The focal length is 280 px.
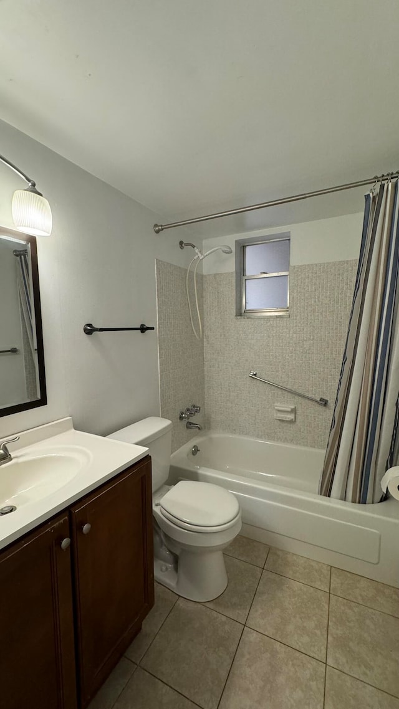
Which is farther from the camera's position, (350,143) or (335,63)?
(350,143)

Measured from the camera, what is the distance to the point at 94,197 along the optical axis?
1475mm

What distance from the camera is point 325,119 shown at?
1.12 meters

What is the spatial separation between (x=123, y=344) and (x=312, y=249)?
5.38 ft

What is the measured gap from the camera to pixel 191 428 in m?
2.42

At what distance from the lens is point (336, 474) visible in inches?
66.1

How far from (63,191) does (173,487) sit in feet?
5.41

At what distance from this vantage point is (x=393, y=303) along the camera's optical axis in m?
1.50

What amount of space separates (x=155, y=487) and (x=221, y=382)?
1223 mm

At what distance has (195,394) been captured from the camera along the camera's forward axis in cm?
254

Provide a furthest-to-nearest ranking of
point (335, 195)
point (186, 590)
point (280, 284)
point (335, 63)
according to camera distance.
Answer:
point (280, 284) → point (335, 195) → point (186, 590) → point (335, 63)

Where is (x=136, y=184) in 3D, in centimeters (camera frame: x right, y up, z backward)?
(-36, 98, -159)

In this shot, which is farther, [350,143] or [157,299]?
[157,299]

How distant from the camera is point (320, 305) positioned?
86.1 inches

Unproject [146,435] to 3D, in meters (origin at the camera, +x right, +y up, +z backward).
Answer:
(-0.29, -0.45, -1.51)

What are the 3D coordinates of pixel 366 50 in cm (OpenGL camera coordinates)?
(51, 93, -84)

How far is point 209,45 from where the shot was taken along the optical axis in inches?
32.3

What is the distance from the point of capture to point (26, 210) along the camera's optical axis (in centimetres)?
102

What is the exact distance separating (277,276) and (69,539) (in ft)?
7.55

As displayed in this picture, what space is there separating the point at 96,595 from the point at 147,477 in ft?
1.29

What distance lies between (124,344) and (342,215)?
1859 millimetres

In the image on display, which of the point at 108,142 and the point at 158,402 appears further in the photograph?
the point at 158,402

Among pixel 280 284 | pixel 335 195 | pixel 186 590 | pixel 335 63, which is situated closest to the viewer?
pixel 335 63
